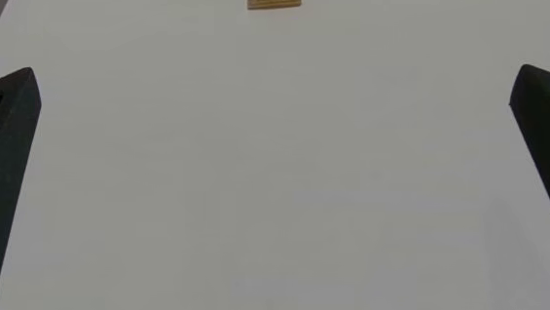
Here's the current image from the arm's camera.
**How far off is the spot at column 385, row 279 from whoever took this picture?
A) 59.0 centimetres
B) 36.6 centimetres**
B

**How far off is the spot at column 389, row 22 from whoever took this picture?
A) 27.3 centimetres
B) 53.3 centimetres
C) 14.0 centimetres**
B

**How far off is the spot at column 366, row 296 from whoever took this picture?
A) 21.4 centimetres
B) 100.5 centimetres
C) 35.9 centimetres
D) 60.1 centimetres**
C

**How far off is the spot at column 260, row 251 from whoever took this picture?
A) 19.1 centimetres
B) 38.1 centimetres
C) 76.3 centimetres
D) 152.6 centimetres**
B

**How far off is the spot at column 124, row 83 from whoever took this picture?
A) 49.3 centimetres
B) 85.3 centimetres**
A

